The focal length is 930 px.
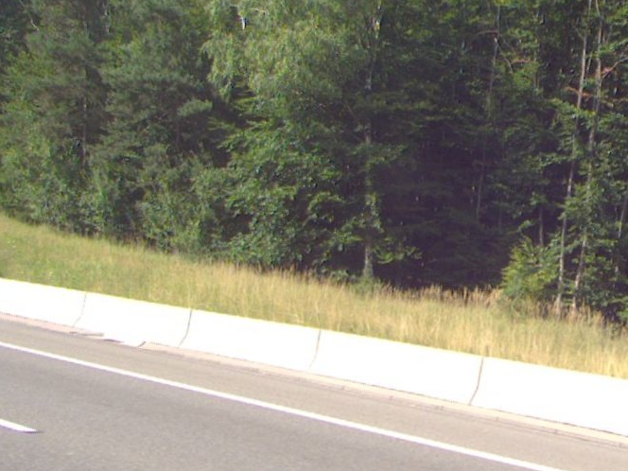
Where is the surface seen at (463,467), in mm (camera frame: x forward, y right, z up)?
(9026, 1465, -2208)

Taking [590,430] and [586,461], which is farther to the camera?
[590,430]

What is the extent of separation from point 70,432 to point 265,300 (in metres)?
16.9

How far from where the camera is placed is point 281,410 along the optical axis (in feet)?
38.8

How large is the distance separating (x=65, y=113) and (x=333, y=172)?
1879 centimetres

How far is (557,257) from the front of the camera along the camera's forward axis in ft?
118

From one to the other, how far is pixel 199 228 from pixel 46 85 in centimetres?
1053

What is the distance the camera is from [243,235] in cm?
4066

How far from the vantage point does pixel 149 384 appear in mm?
13272

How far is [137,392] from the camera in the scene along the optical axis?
40.2ft

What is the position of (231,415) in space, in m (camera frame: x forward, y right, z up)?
(10.99, -0.91, -1.98)

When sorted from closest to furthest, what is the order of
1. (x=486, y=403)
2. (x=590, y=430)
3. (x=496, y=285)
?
1. (x=590, y=430)
2. (x=486, y=403)
3. (x=496, y=285)

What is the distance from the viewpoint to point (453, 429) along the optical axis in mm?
11828

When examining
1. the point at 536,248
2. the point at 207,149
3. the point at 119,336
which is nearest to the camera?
the point at 119,336

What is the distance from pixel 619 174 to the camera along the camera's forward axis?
36318mm

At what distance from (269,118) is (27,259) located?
15.2 meters

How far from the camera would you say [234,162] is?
38.5 meters

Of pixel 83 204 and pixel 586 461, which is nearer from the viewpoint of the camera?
pixel 586 461

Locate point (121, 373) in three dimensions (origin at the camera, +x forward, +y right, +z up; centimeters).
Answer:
(1437, -270, -195)

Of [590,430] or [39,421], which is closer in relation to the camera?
[39,421]

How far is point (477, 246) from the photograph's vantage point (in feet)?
127

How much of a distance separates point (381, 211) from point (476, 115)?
5429 mm

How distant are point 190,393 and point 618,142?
30.1 meters
